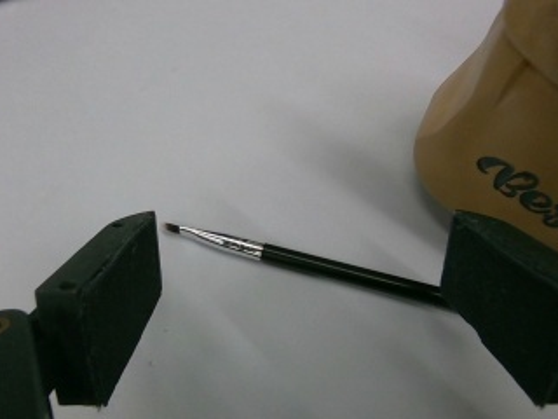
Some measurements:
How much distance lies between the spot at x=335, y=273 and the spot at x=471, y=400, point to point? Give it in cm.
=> That's roughly 4.9 centimeters.
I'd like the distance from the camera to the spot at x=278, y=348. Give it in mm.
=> 111 millimeters from the camera.
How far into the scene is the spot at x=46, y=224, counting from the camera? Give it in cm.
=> Roughly 13.5 centimeters from the viewpoint.
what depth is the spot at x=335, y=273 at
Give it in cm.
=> The depth is 12.0 centimeters.
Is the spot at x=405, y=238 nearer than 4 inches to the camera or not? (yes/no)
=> No.
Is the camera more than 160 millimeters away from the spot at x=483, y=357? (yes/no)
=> No.
